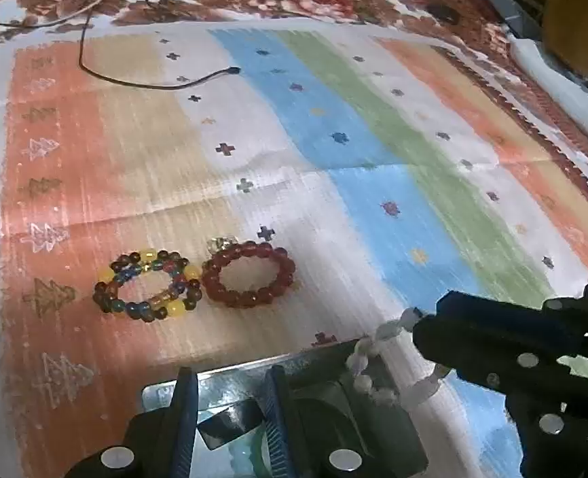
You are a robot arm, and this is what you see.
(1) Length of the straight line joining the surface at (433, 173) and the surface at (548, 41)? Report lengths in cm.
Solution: 84.1 cm
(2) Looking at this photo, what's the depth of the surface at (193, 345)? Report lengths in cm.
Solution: 28.2 cm
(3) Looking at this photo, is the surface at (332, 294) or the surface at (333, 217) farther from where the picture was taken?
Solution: The surface at (333, 217)
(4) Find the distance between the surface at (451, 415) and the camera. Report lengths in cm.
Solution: 28.7 cm
